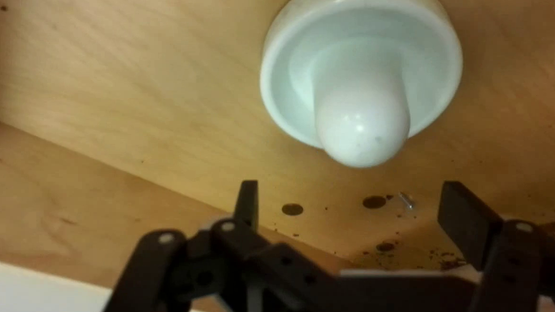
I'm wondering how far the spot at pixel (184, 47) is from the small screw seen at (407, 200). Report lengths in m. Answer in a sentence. It comes to 0.21 m.
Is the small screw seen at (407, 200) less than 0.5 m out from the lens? yep
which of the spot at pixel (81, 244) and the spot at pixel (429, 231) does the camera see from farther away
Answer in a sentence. The spot at pixel (429, 231) is deeper.
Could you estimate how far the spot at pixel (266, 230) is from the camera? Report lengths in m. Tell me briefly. 0.34 m or so.
